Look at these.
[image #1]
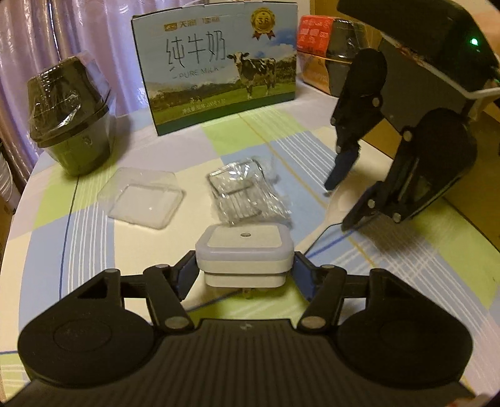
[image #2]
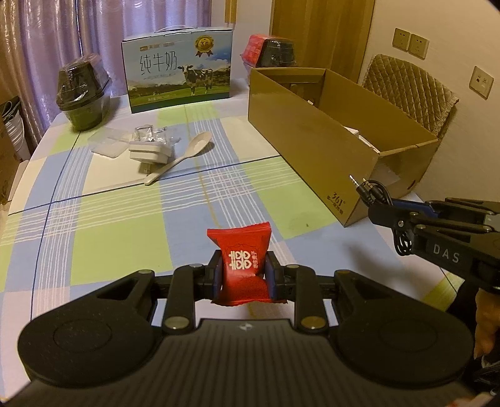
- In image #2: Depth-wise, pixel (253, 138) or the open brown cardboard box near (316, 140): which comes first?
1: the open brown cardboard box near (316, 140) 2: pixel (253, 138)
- 1
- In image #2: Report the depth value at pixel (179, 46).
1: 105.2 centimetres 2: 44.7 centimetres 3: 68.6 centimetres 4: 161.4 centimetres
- 2
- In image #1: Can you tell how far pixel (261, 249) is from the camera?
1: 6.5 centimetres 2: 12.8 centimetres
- 2
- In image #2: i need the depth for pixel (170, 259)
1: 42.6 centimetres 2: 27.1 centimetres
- 2
